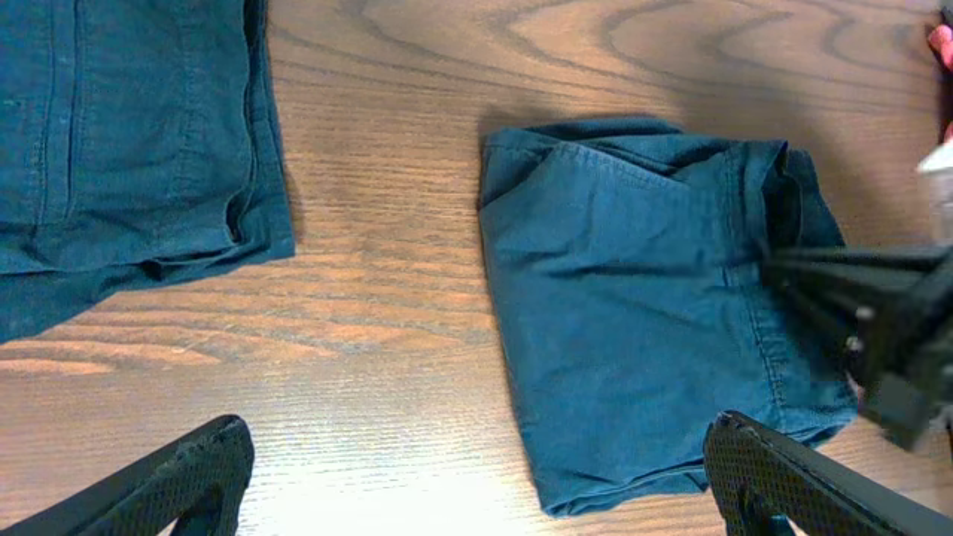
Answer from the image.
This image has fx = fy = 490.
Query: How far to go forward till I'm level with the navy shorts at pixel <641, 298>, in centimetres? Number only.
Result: 21.5
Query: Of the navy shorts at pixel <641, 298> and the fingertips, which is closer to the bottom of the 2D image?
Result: the fingertips
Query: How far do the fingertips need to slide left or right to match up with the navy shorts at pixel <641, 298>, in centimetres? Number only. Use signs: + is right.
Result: 10.8
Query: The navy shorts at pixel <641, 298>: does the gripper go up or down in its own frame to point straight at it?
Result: down
